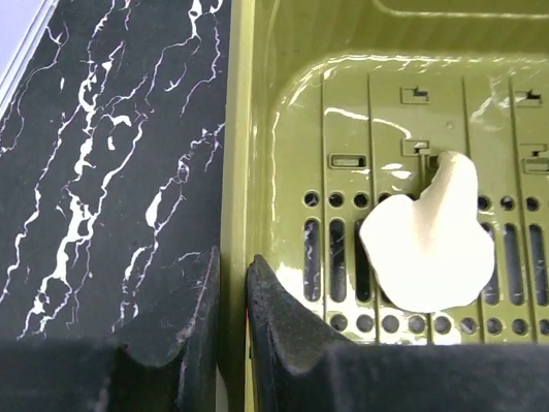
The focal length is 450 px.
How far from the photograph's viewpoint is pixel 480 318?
0.265 metres

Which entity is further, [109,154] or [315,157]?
[109,154]

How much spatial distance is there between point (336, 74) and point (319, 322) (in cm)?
24.1

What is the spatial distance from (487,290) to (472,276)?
1.7cm

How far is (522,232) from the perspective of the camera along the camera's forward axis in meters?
0.277

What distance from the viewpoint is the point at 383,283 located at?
10.28 inches

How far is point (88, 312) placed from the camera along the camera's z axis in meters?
0.308

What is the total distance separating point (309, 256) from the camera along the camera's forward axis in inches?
10.84

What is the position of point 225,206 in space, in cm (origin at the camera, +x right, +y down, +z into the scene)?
(-1.5, 0.0, 13.8)

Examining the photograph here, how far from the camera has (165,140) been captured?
0.334 metres

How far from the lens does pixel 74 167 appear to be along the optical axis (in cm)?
33.1

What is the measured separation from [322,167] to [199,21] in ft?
0.555

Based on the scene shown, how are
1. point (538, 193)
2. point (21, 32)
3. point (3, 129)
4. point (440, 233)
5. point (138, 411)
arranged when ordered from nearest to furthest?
1. point (138, 411)
2. point (440, 233)
3. point (538, 193)
4. point (3, 129)
5. point (21, 32)

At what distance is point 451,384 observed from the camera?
33 millimetres

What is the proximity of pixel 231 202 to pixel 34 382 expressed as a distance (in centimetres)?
10.7

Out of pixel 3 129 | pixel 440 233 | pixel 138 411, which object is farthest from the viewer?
pixel 3 129

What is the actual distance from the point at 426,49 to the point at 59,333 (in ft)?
1.043

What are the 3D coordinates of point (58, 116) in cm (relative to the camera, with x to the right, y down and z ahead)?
(-17.2, -7.2, 34.1)

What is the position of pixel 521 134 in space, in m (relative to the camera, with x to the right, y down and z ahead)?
(0.154, -0.045, 0.290)

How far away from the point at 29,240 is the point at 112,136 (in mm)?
100

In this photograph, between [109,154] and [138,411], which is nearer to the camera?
[138,411]

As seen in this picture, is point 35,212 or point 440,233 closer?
point 440,233

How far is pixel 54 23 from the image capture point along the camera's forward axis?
361 millimetres
